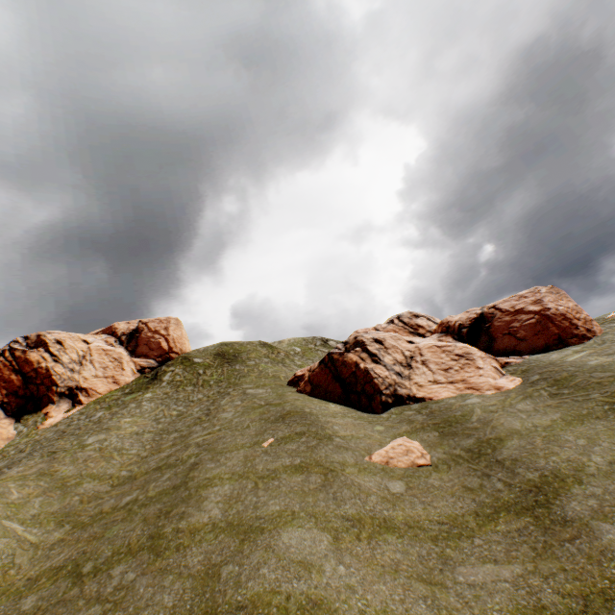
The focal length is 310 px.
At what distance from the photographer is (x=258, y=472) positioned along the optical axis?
1456 centimetres

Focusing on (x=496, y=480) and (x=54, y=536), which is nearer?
(x=496, y=480)

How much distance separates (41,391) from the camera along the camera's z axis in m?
35.3

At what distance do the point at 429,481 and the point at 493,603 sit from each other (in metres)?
5.07

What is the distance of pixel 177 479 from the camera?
51.7ft

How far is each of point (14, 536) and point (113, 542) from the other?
556cm

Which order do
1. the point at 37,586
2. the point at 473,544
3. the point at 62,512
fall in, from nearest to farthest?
1. the point at 473,544
2. the point at 37,586
3. the point at 62,512

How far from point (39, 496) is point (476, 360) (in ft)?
92.6

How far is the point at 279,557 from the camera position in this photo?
30.1 feet

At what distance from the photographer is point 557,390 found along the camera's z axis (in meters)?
16.1

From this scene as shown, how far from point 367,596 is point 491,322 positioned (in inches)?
975

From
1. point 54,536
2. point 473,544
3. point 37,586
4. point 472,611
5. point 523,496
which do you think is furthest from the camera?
point 54,536

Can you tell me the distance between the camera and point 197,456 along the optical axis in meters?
17.8

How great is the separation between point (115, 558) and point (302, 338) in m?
40.3

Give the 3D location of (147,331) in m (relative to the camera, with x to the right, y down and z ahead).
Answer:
(-24.81, 3.65, 47.69)

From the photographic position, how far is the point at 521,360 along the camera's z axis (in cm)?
2192

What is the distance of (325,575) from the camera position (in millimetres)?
8594

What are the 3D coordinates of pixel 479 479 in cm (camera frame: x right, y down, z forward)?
(664, 661, 1184)

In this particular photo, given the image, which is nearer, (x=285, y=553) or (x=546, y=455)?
(x=285, y=553)

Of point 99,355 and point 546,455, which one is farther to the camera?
point 99,355

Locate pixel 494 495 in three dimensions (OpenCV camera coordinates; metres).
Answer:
(6.59, 6.62, 10.84)

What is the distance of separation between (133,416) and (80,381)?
595 inches

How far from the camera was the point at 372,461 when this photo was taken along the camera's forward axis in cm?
1452
